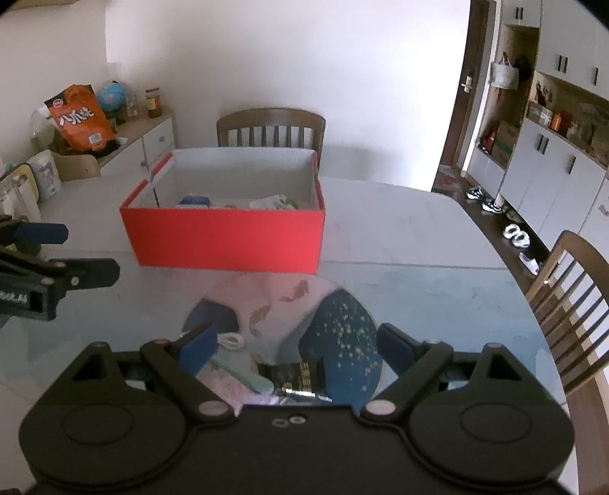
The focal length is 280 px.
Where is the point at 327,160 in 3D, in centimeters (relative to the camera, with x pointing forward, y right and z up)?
(127.7, 13.6, 47.1)

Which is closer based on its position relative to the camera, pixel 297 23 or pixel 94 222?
pixel 94 222

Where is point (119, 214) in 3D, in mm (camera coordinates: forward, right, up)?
(503, -375, 97)

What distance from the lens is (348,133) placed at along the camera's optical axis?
3.875 feet

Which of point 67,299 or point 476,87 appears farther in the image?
point 476,87

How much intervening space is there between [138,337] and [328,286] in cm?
26.6

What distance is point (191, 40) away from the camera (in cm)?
86.4

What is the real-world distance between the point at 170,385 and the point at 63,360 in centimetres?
35.5

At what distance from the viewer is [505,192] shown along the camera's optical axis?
6.704 ft

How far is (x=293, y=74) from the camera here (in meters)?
0.997

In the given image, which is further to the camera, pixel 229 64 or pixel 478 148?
pixel 478 148

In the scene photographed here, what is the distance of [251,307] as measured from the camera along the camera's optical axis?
1.184 feet

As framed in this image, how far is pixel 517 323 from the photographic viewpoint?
13.91 inches

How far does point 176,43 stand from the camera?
0.860 metres

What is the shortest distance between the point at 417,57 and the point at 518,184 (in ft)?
5.575

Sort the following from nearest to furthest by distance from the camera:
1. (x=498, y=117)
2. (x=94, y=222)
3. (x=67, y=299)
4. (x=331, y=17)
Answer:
(x=67, y=299)
(x=94, y=222)
(x=331, y=17)
(x=498, y=117)

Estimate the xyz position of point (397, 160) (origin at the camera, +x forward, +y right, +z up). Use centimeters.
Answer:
(126.1, 48.0, 48.7)

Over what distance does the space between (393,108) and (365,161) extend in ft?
0.976

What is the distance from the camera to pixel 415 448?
42 millimetres

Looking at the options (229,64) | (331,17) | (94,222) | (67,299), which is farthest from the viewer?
(229,64)

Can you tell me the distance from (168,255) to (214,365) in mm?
182

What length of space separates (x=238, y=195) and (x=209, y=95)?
826 millimetres

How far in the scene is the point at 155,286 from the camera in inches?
14.67
